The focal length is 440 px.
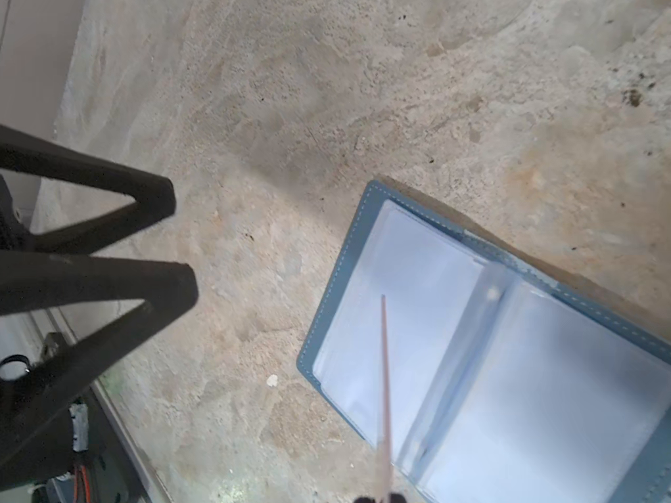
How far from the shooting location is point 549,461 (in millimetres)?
152

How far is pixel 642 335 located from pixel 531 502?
7.0 centimetres

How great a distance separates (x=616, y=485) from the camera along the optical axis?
0.451 feet

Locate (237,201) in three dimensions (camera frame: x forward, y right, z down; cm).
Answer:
(29.6, -6.3, -2.9)

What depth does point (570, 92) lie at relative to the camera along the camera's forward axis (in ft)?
0.543

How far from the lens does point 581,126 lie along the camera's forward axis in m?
0.162

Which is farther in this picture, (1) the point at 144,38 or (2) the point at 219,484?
(1) the point at 144,38

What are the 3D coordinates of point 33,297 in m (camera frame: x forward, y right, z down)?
(0.119, -0.076, 0.011)

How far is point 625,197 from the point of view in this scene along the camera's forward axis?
0.150m

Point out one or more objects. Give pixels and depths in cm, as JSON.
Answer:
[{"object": "open pages", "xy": [507, 389], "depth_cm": 16.3}]

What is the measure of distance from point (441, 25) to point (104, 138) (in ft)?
1.129

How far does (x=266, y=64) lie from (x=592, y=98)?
19.6 cm

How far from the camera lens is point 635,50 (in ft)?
0.500

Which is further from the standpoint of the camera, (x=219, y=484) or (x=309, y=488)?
(x=219, y=484)

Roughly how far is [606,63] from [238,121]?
21.7cm

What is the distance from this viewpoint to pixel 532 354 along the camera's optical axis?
0.518ft

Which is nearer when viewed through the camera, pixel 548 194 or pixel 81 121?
pixel 548 194

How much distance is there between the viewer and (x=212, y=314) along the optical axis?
0.304 m
